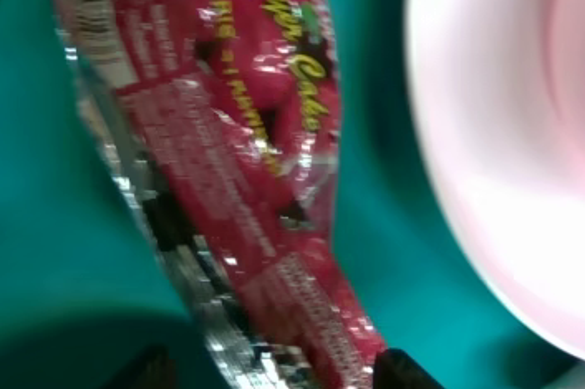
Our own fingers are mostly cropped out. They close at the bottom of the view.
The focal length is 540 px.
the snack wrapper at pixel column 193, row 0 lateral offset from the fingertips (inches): 0.6 to the left
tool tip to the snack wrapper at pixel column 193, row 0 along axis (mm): 31
